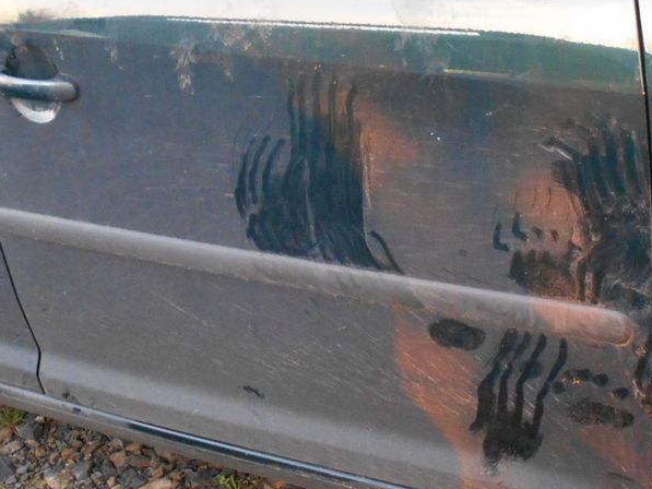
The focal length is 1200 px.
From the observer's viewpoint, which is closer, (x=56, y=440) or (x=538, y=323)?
(x=538, y=323)

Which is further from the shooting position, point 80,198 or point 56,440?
point 56,440

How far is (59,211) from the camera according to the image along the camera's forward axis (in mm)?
2065

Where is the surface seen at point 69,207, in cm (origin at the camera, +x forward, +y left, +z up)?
(205, 43, 6)

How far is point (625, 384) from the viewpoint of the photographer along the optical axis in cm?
166

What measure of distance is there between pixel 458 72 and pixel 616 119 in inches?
8.8

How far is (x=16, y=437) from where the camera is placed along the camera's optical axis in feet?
9.47

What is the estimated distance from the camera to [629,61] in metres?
1.46

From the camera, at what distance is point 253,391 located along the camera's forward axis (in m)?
2.07

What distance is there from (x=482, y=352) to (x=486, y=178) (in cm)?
28

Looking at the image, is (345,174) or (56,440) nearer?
(345,174)

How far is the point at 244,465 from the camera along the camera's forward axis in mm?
2166

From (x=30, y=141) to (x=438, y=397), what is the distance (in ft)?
2.63

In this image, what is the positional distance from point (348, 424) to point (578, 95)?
0.75m

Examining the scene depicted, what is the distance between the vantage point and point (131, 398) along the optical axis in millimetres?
2226

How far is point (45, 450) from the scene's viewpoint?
2822mm

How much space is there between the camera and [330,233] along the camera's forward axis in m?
1.81

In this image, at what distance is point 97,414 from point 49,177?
1.69 feet

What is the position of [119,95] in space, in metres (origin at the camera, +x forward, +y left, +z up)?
(1.88, 0.32, 0.23)

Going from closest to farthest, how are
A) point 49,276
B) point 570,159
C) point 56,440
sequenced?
point 570,159, point 49,276, point 56,440

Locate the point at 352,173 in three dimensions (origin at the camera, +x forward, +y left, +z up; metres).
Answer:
(1.73, -0.04, 0.10)

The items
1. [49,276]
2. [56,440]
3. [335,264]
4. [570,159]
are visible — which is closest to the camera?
[570,159]

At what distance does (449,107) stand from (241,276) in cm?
51
